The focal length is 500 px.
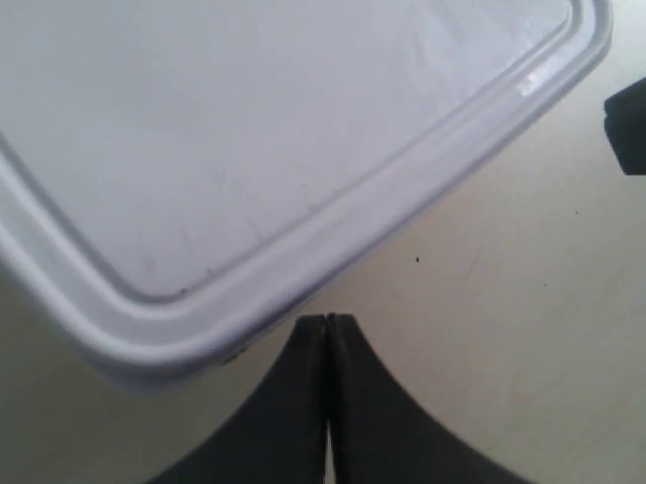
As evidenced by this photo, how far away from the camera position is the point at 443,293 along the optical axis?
0.636ft

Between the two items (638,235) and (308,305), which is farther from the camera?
(638,235)

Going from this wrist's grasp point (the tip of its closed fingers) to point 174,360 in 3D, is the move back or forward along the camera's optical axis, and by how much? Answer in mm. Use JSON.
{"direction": "back", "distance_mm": 21}

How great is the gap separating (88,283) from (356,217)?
5.9 centimetres

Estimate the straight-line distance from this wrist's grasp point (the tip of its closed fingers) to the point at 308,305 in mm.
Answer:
60

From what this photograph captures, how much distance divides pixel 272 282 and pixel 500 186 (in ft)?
0.444

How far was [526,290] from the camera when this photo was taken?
0.668ft

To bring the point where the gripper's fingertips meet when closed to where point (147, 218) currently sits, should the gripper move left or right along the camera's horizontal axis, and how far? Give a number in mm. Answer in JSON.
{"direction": "left", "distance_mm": 38}

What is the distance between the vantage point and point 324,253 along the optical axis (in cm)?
11.4

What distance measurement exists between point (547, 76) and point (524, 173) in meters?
0.076

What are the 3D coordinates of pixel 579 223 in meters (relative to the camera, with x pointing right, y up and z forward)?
(0.112, -0.002, 0.217)

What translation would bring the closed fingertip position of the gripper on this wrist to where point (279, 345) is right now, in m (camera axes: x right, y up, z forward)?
(-0.016, -0.012, 0.053)

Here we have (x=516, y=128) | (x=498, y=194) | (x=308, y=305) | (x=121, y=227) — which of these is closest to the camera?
(x=121, y=227)

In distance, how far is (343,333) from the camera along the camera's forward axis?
0.339ft

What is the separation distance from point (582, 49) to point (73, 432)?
7.68 inches

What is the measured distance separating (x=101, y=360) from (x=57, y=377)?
2.83 inches

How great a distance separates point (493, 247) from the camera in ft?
0.668

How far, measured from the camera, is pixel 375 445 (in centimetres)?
6.6

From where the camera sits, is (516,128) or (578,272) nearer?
(516,128)

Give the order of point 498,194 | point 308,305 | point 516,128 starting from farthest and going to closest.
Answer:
point 498,194 > point 308,305 > point 516,128

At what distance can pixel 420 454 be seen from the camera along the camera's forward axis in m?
0.064

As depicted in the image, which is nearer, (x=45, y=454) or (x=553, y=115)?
(x=45, y=454)

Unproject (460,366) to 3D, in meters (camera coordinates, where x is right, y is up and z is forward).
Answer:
(0.053, -0.056, 0.190)

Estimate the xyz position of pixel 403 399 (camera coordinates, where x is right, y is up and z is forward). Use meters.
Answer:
(0.013, -0.029, 0.080)

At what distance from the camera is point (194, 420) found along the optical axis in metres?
0.162

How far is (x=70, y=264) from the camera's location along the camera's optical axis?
0.099 meters

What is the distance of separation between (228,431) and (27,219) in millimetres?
61
